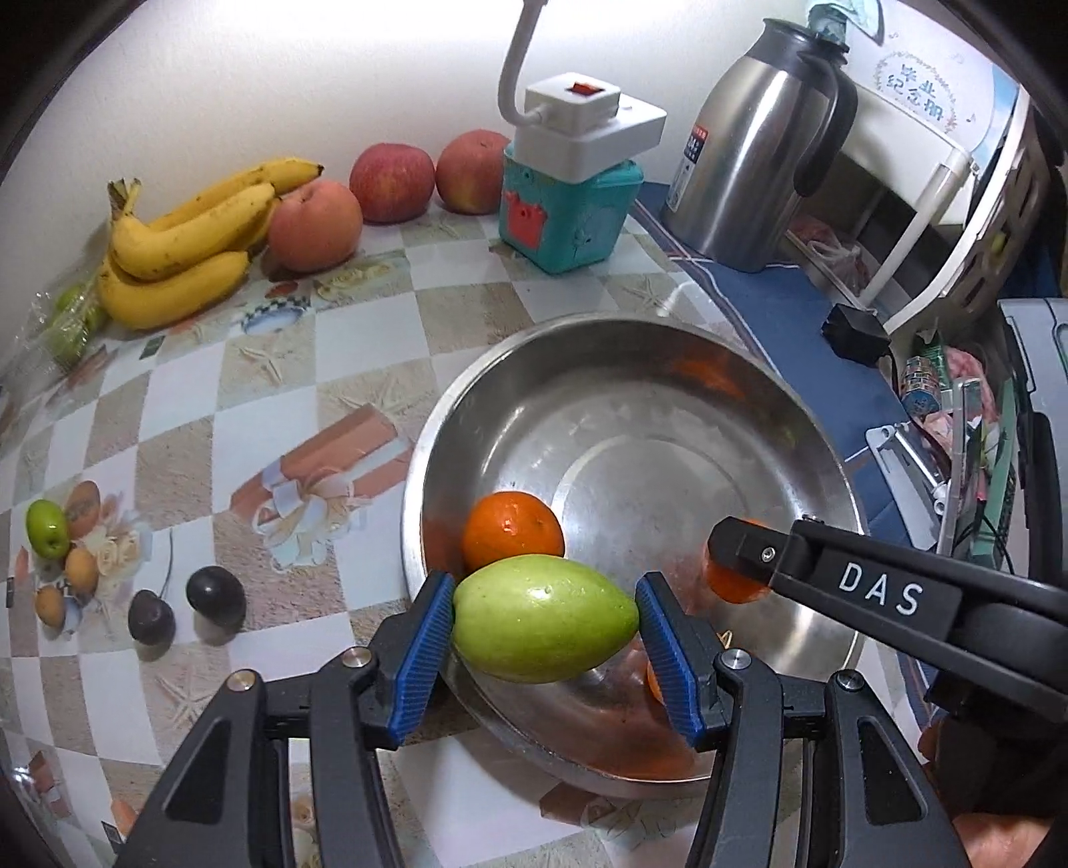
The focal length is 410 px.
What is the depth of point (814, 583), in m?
0.07
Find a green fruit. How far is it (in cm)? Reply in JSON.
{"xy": [535, 619], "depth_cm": 10.0}
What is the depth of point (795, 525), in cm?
8.1
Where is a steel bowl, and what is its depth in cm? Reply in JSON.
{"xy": [639, 426], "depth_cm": 21.8}
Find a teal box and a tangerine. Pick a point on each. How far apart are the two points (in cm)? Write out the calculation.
Teal box: at (565, 227), depth: about 23.3 cm
Tangerine: at (506, 523), depth: about 14.8 cm
Difference in the image plane: about 17.9 cm
Depth difference = 23.3 - 14.8 = 8.5 cm
Straight-line distance = sqrt(difference in the image plane^2 + depth difference^2) = sqrt(17.9^2 + 8.5^2) = 19.8 cm
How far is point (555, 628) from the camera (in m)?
0.10
